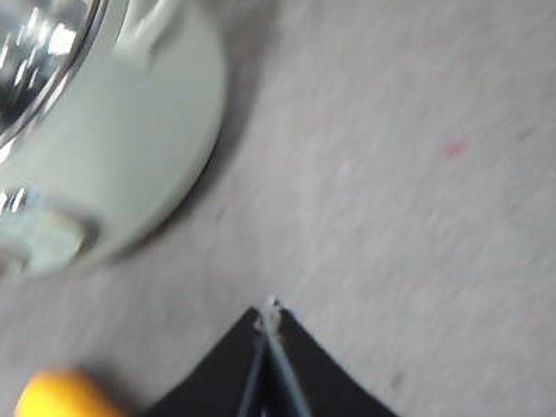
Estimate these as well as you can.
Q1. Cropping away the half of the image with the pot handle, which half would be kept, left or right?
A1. right

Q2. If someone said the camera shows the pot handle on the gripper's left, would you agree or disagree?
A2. agree

